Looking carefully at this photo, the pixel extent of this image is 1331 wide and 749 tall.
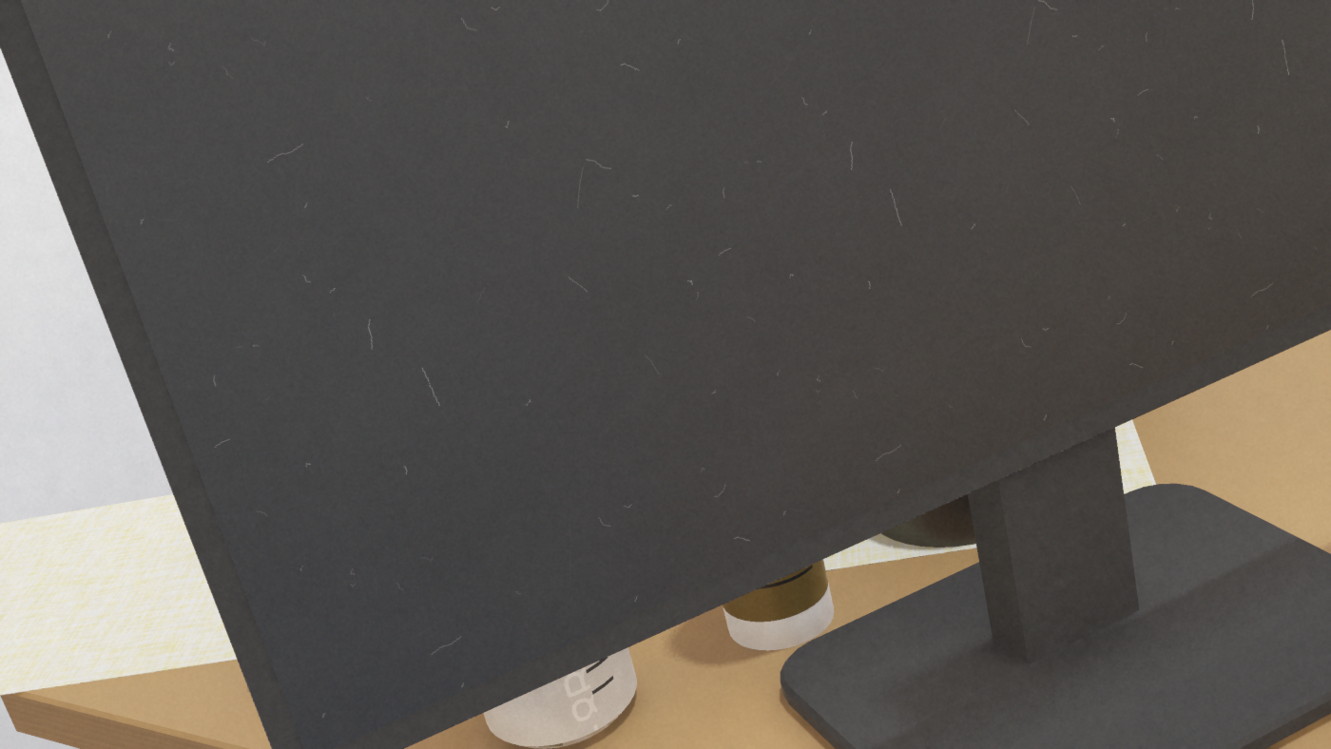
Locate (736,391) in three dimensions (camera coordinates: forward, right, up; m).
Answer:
(0.582, 0.024, -0.006)

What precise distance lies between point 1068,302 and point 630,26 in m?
0.20

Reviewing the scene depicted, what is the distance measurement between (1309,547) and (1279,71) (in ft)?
0.67

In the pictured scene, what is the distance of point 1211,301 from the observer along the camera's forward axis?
659 millimetres

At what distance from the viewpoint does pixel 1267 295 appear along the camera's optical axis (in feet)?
2.20

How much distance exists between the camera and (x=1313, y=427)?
2.705ft

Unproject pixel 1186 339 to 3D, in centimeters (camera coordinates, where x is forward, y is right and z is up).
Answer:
(66.0, 19.9, 1.3)

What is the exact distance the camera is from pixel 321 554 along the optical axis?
1.762ft

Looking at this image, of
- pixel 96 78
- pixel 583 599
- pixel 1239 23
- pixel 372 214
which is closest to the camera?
pixel 96 78

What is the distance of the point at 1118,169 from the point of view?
62.2cm

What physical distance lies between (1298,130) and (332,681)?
407mm

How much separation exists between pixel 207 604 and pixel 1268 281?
55.7cm

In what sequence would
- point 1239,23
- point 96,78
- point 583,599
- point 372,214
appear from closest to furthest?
1. point 96,78
2. point 372,214
3. point 583,599
4. point 1239,23

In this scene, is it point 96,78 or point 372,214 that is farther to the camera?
point 372,214

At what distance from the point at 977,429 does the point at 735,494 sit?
0.10 metres

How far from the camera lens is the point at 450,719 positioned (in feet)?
1.88

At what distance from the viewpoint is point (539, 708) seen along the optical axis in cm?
71.1

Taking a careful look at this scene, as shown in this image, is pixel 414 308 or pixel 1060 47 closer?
pixel 414 308

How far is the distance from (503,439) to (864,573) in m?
0.29

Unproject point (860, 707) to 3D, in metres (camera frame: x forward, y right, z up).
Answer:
(0.687, 0.078, -0.132)

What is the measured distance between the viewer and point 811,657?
2.382 ft

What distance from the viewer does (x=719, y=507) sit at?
593mm

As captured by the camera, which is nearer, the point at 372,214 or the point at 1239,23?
the point at 372,214
